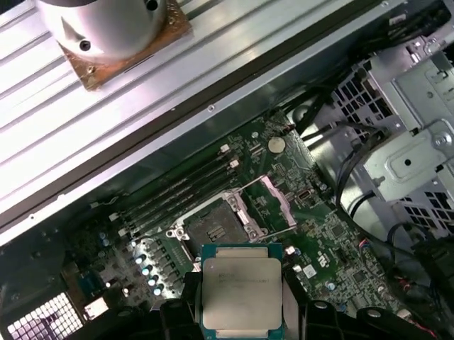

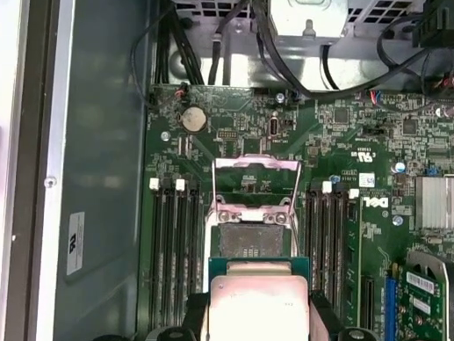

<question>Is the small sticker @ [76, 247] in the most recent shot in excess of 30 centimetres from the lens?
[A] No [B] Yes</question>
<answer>[A] No</answer>
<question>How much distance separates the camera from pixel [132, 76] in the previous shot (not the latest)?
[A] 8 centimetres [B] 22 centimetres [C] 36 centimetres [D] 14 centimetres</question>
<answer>[C] 36 centimetres</answer>
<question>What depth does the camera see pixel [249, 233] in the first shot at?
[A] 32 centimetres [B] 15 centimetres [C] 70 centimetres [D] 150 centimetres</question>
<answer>[A] 32 centimetres</answer>
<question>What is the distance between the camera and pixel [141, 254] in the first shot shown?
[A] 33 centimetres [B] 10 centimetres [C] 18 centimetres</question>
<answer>[A] 33 centimetres</answer>
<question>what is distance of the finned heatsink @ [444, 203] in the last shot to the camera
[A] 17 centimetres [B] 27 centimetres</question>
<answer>[B] 27 centimetres</answer>
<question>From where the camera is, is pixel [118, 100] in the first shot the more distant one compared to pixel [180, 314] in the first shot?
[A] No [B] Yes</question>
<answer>[B] Yes</answer>
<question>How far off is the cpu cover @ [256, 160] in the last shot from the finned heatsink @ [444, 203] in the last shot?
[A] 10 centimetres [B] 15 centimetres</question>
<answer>[B] 15 centimetres</answer>
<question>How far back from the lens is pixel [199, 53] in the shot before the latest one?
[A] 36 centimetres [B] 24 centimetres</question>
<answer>[A] 36 centimetres</answer>
